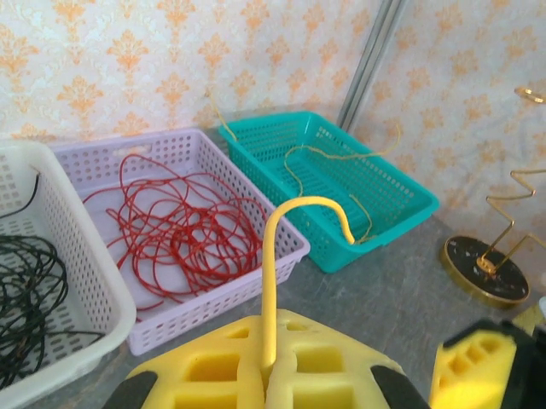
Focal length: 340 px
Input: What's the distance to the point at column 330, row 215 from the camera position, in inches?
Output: The depth is 25.7 in.
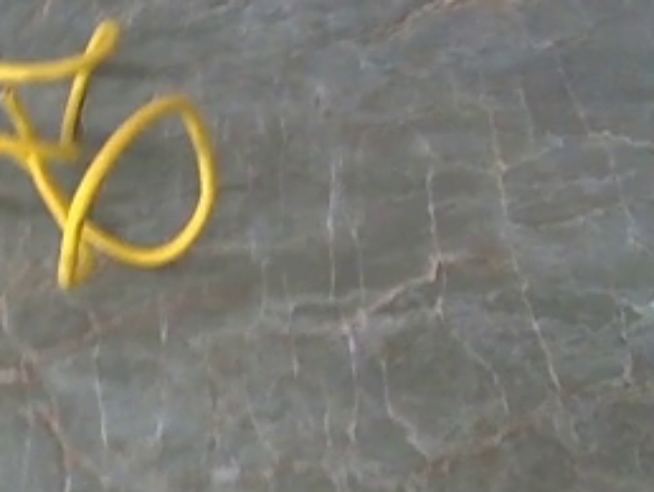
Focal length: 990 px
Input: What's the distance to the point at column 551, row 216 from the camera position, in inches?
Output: The depth is 8.1 in.
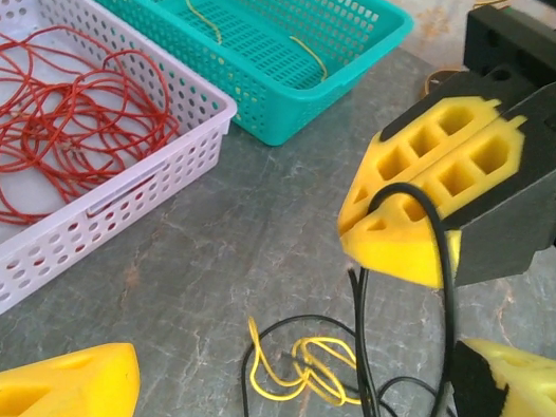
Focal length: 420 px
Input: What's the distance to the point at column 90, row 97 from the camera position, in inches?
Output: The depth is 17.4 in.
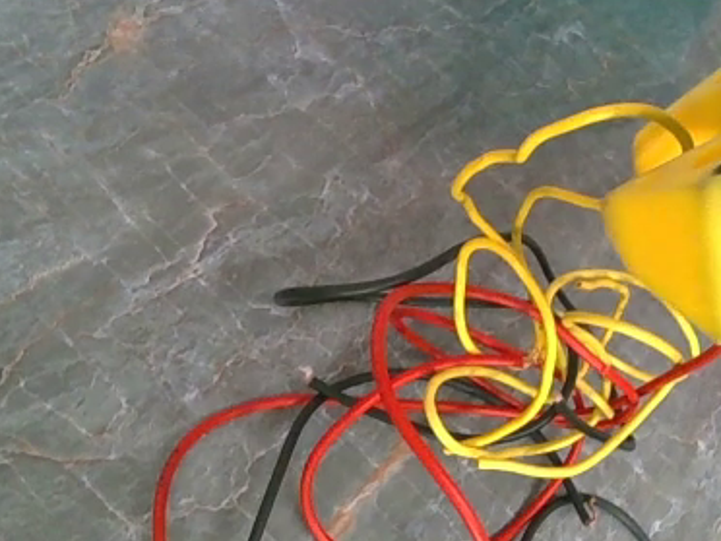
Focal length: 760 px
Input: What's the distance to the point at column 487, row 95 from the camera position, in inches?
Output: The depth is 12.7 in.
